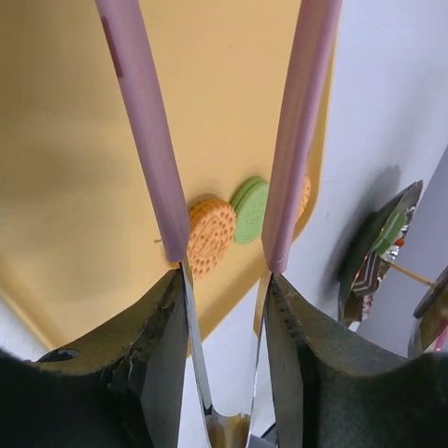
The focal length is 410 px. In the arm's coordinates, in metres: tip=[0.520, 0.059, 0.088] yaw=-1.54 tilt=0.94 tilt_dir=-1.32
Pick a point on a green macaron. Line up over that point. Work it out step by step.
Green macaron: at (249, 203)
Spot straight below the gripper: (113, 213)
Gap right in the image ≈ 0.090 m
Gap up in the image ≈ -0.042 m (measured in the arm's xy plane; from this camera angle, the point appears above the landing spot)
Image right, in the arm's axes = (cos(yaw), sin(yaw)) = (cos(-1.54), sin(-1.54)) = (0.031, -1.000)
Image up, in the arm's axes = (-sin(yaw), cos(yaw)) = (1.000, 0.031)
Move = gap right · image right + gap up · image up = 0.090 · (0.031, -1.000) + (-0.042) · (1.000, 0.031) = (-0.039, -0.091) m
Target = tip + move = (0.520, 0.059) + (-0.039, -0.091) = (0.481, -0.032) m
Length of the move = √((-0.039)² + (-0.091)²) = 0.099 m
Lined up before the move (within 0.02 m)? 0.099 ≥ 0.02, so no
